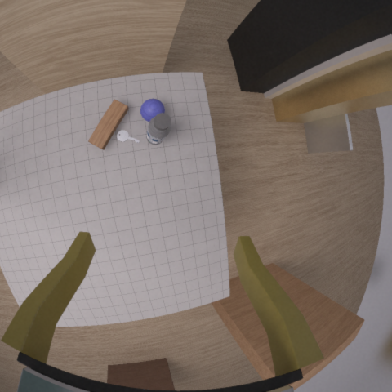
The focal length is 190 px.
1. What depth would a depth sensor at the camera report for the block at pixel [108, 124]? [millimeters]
387
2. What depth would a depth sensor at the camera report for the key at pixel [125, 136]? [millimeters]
423
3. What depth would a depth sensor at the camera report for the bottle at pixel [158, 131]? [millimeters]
336
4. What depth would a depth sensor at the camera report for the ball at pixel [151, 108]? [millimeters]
379
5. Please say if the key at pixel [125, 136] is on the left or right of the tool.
left
